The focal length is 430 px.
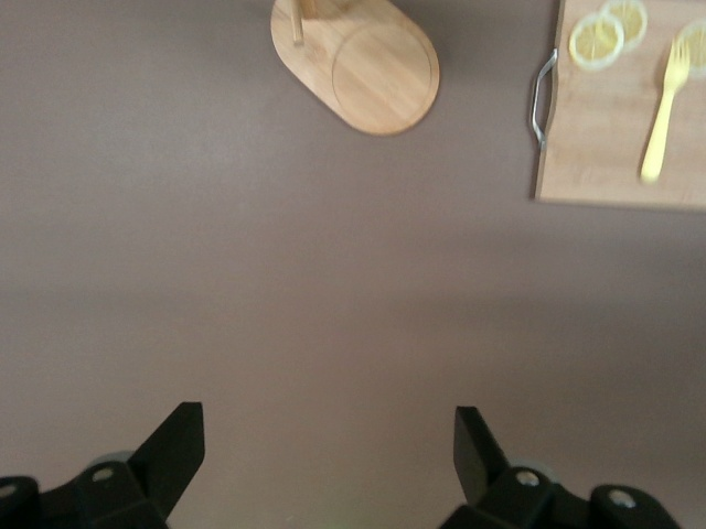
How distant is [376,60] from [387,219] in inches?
7.53

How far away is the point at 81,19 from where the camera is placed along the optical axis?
0.504m

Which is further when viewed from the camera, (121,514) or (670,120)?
(670,120)

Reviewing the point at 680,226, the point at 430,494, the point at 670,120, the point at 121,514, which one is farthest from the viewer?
the point at 430,494

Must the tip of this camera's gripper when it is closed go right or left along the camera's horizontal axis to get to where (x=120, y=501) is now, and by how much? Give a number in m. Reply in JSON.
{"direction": "left", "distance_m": 0.044}

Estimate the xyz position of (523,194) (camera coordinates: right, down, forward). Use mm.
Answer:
(213, -96, 545)

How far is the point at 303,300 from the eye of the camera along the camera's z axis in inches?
22.39

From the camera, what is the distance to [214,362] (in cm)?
58.4

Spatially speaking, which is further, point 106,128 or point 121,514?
point 106,128

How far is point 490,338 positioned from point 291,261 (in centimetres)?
28.7

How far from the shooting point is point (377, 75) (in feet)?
1.669

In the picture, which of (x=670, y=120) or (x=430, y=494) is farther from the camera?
(x=430, y=494)

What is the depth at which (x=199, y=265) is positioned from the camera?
0.559 m

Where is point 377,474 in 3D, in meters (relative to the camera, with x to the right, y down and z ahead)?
(0.031, 0.297, 0.616)

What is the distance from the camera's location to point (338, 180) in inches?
21.30

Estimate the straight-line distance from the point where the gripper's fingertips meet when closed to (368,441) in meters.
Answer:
0.480

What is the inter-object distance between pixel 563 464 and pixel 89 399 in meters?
0.680

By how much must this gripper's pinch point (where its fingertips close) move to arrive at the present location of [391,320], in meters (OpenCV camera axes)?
(0.057, 0.006, 0.410)

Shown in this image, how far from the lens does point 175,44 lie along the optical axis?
51.0 centimetres

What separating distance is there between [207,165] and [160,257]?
0.135 m

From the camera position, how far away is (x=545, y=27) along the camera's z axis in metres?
0.508

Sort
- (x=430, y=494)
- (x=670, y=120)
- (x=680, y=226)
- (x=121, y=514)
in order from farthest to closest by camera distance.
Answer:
(x=430, y=494), (x=680, y=226), (x=670, y=120), (x=121, y=514)

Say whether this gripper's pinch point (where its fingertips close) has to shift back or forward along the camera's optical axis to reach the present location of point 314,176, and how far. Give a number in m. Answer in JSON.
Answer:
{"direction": "forward", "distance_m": 0.376}

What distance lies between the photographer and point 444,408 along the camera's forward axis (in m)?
0.598

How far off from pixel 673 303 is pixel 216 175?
2.062 ft

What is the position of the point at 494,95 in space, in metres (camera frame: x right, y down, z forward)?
(0.170, -0.214, 0.523)

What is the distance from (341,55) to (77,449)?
64.6 centimetres
